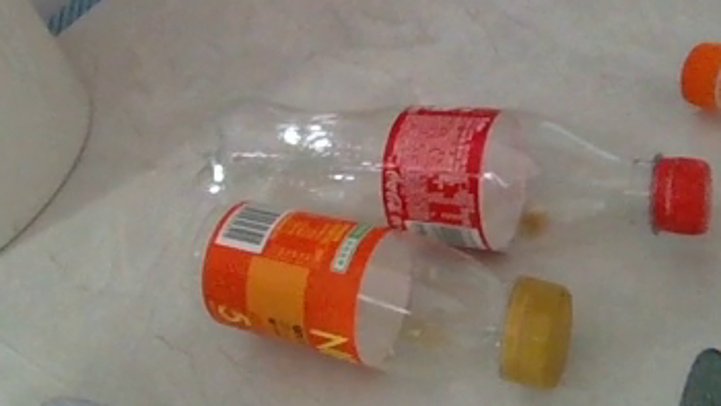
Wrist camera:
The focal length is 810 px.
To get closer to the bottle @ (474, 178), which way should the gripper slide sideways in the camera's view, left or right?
right

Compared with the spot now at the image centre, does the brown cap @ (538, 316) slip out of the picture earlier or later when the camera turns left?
earlier

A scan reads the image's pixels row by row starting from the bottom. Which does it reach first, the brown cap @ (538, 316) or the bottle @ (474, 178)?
the brown cap

